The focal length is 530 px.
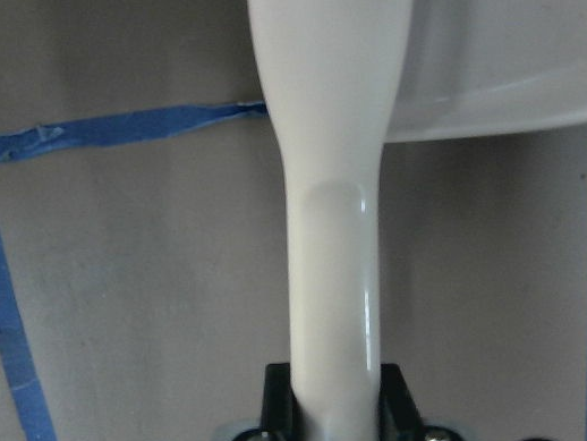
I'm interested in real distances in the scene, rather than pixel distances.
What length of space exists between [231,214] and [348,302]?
0.247 ft

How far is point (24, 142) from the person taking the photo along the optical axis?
17.1 cm

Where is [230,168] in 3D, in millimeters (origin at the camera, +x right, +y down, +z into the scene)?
(-22, -19, 187)

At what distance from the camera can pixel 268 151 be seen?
0.189m

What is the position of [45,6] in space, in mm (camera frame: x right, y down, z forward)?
(-77, -67, 163)

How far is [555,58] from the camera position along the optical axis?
19.3cm

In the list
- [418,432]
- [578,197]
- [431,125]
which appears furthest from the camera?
[578,197]

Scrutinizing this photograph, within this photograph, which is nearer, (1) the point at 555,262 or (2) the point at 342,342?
(2) the point at 342,342

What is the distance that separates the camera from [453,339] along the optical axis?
8.88 inches

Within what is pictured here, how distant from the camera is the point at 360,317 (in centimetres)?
13.1

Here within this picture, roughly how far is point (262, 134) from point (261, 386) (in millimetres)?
100

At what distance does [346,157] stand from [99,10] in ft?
0.325

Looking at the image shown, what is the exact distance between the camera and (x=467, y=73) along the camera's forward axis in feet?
0.615

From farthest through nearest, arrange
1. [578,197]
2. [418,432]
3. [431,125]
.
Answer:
1. [578,197]
2. [431,125]
3. [418,432]

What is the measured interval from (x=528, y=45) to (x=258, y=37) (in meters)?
0.113

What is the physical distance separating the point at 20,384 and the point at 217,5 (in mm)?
151

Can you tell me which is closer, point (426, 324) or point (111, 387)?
point (111, 387)

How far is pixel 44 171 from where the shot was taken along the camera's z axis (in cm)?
17.5

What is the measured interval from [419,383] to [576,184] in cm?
10.7

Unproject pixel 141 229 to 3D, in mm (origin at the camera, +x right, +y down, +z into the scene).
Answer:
(-54, 3, 186)

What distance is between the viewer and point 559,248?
225 millimetres

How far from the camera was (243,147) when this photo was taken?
0.612 feet

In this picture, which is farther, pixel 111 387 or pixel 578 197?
pixel 578 197
